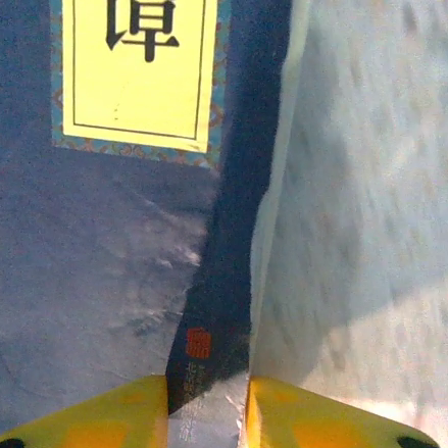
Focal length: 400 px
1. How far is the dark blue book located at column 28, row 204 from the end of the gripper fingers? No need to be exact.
I estimate 60 millimeters.
